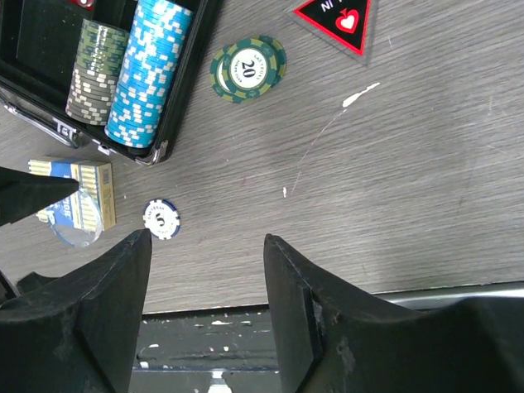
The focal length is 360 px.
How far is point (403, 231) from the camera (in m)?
0.260
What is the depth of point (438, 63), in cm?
22.5
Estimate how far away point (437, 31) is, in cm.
22.1
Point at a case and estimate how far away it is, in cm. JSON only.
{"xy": [16, 47], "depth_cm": 34.8}
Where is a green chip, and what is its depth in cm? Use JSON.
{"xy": [250, 64], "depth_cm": 24.9}
